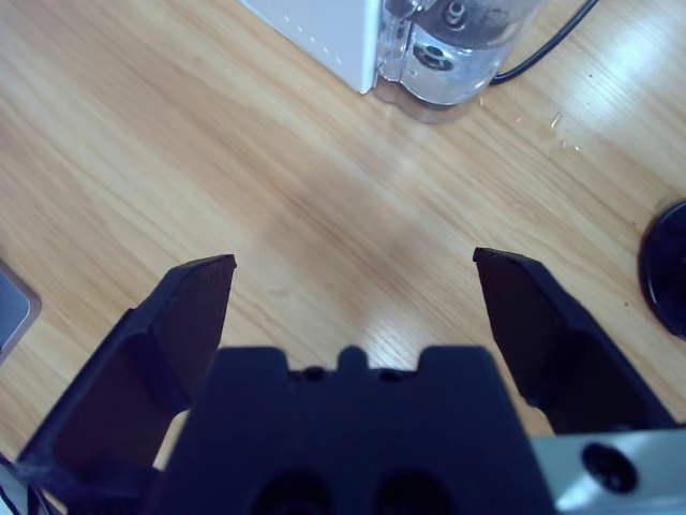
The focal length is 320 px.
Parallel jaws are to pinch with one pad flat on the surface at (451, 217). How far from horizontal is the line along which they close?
90 deg
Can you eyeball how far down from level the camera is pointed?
84 deg
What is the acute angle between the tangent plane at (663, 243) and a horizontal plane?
7 deg
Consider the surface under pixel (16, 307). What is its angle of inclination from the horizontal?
1 deg
